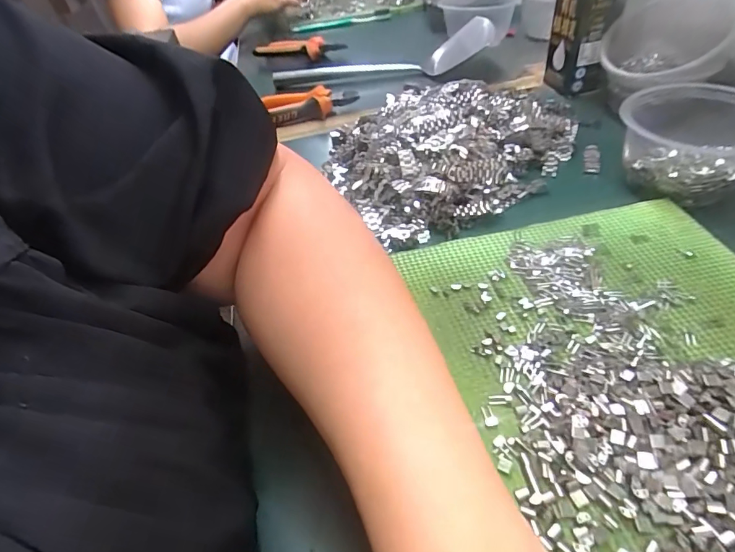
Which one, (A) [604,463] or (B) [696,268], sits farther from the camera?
(B) [696,268]

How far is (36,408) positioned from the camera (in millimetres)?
140

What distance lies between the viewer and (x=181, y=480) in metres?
0.161

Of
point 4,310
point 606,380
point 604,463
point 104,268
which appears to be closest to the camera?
point 4,310

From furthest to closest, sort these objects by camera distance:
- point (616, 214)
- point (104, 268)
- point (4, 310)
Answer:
point (616, 214)
point (104, 268)
point (4, 310)

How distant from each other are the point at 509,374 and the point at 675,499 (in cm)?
9.2

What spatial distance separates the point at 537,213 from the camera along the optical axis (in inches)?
15.63

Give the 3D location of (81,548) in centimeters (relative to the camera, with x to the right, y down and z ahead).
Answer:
(-8.4, 8.0, 13.1)

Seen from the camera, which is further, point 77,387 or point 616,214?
point 616,214

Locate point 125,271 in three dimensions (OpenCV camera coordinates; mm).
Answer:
(-100, -2, 185)

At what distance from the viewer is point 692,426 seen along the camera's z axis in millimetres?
219

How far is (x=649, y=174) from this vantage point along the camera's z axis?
36.7cm

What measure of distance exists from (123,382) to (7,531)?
0.052 m

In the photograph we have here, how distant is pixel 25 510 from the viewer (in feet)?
0.417

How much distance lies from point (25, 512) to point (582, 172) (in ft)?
1.480

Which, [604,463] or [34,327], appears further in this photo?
[604,463]

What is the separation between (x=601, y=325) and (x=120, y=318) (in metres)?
0.261

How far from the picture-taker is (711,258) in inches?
12.33

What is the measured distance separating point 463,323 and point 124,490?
20.9 cm

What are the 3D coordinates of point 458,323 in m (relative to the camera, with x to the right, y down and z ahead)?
(0.060, 0.031, 0.294)

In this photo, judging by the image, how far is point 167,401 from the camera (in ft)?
0.563

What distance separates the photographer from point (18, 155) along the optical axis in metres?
0.155

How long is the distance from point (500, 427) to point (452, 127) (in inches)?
11.70
